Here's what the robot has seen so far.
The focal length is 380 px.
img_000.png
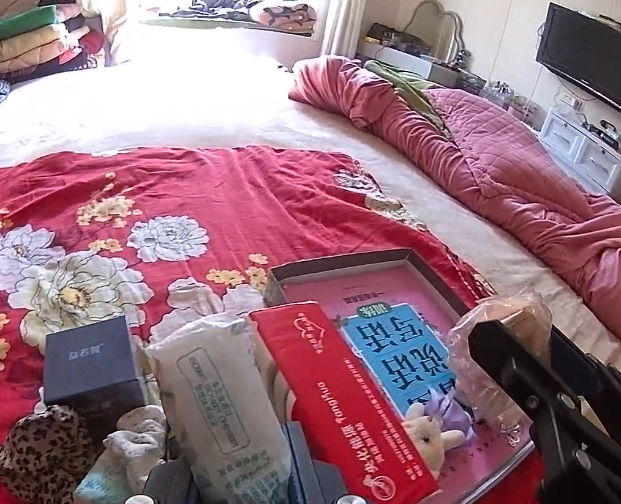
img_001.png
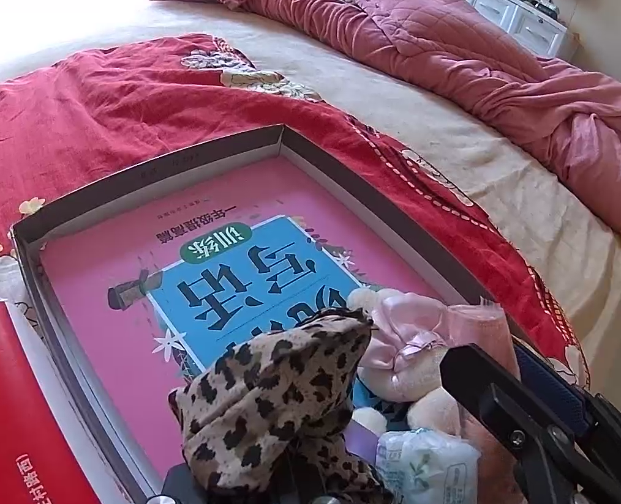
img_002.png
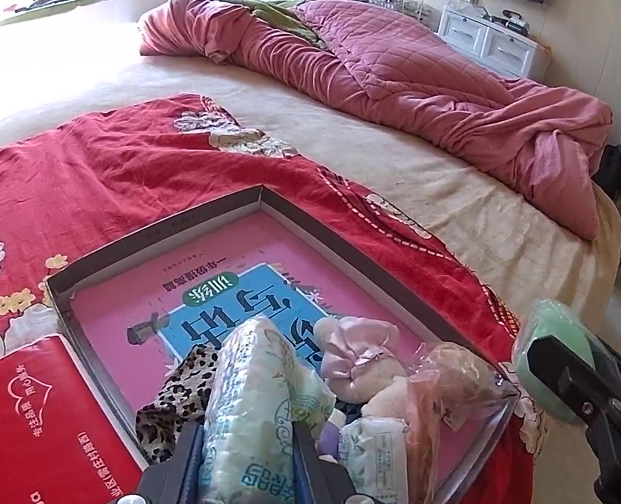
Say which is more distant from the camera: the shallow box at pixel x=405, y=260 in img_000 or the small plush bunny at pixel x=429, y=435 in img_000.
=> The shallow box
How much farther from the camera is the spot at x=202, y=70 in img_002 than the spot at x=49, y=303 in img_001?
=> 64.2 cm
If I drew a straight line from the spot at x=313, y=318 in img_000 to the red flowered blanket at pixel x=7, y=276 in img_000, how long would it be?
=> 37.2 cm
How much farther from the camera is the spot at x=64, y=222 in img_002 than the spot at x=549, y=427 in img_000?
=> 23.7 cm
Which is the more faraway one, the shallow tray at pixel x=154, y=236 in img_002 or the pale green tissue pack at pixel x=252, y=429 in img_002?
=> The shallow tray
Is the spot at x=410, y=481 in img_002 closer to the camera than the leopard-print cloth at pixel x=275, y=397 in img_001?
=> No
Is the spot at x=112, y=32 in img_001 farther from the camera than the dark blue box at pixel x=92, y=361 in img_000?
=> Yes
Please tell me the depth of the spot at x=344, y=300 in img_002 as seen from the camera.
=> 30.9 cm
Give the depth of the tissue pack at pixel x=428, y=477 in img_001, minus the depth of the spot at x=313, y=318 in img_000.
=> -18.1 cm
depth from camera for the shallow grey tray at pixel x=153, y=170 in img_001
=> 24.1 cm
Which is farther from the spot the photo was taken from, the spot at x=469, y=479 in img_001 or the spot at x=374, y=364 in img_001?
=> The spot at x=374, y=364 in img_001
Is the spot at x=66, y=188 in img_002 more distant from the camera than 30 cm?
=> Yes
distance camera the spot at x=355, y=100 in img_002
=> 67.4 cm
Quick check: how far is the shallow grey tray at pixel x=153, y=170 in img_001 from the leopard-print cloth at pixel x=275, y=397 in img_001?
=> 21.0 cm
